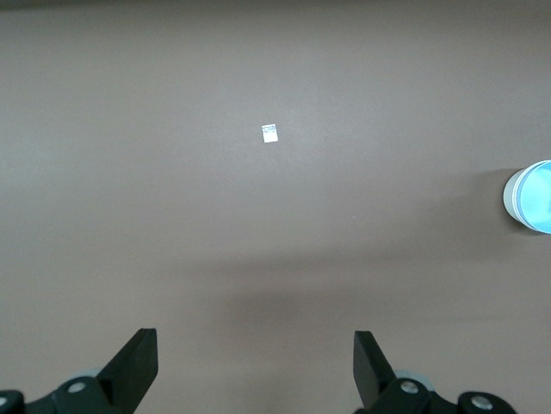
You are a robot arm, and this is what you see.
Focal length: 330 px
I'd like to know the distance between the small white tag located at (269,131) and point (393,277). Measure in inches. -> They're about 13.6 inches apart.
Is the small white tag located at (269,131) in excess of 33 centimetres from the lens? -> Yes
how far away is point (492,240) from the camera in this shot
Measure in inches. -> The depth is 23.4 inches.
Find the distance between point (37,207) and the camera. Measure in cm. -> Maybe 62.0 centimetres.
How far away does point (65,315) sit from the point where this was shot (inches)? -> That's 25.2 inches.
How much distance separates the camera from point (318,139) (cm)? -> 58.6 centimetres from the camera.
